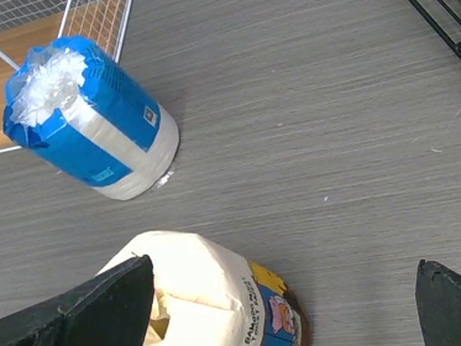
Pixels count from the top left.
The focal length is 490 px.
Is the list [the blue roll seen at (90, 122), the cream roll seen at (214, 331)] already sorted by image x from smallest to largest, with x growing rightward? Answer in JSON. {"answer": "yes"}
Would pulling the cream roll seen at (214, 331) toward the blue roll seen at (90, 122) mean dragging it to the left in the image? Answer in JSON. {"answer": "yes"}
